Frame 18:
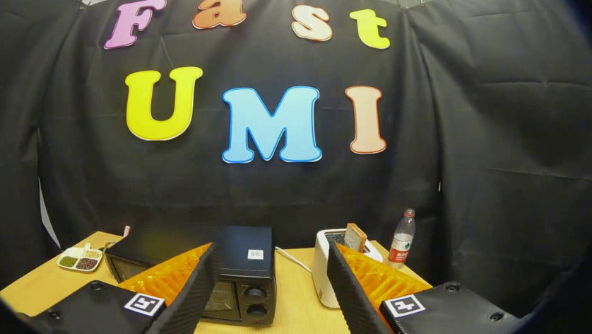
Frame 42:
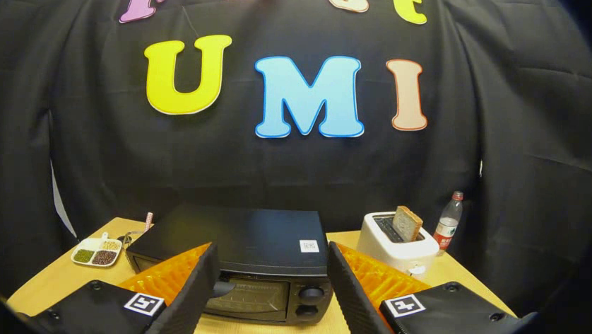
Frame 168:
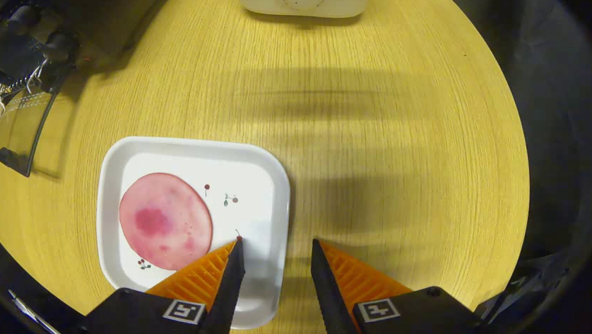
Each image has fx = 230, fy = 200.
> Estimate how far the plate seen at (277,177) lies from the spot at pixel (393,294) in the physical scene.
10.6 cm
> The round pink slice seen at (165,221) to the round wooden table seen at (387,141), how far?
18.0 cm
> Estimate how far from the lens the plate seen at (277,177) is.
15.1 cm
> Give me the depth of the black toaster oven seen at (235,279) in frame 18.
32.9 cm
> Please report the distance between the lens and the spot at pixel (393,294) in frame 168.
8.3 cm
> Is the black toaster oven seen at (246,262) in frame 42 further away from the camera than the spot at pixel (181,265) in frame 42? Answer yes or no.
Yes
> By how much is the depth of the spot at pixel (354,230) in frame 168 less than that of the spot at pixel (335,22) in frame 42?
55.7 cm
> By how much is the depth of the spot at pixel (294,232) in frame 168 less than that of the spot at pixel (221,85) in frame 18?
64.2 cm
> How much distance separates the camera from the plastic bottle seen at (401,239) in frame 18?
60.6 cm
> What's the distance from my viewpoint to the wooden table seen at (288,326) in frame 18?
39.0 cm
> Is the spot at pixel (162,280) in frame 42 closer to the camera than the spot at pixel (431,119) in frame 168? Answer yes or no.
Yes
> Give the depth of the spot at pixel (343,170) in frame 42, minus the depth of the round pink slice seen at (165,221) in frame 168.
65.7 cm
